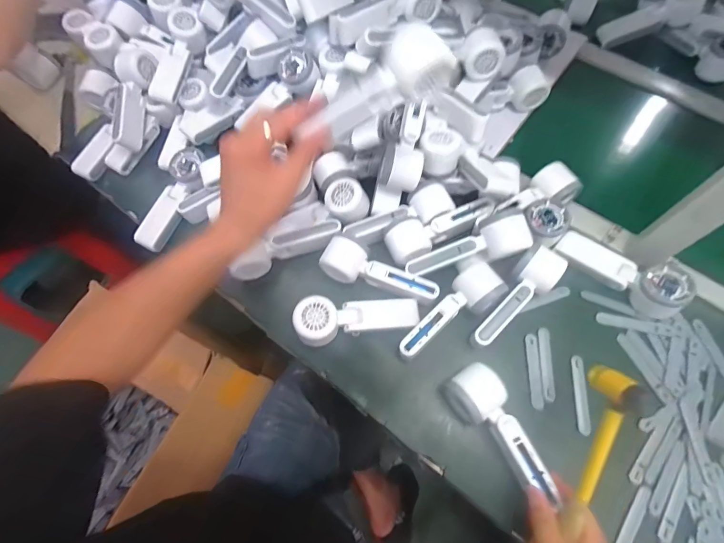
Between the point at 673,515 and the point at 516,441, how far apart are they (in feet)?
0.651

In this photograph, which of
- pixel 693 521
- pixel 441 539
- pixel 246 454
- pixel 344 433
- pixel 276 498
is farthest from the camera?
pixel 441 539

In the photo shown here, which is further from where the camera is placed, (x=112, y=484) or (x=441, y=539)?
(x=441, y=539)

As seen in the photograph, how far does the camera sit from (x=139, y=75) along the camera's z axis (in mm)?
609

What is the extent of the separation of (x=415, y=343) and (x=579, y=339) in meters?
0.235

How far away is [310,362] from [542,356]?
30.7 cm

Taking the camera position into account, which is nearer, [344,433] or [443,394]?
[443,394]

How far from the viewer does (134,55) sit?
597mm

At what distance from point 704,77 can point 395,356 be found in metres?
0.746

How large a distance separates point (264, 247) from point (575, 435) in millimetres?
471

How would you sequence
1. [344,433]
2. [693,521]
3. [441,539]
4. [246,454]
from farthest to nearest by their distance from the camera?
[441,539] > [344,433] > [246,454] > [693,521]

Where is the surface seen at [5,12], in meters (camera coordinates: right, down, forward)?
(-0.794, -0.576, 0.847)

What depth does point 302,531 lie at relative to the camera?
550 millimetres

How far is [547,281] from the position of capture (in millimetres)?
502

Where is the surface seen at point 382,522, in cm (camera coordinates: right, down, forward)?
(4.7, 58.0, 87.9)

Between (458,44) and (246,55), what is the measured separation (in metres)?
0.320

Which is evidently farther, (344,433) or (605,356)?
(344,433)

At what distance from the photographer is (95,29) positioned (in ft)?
2.105

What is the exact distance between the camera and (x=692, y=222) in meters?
0.438

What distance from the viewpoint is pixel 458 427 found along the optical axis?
47.6 cm

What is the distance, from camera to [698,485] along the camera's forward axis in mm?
440

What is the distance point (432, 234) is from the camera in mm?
539

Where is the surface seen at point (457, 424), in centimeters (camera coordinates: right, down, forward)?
(11.9, 19.2, 47.7)
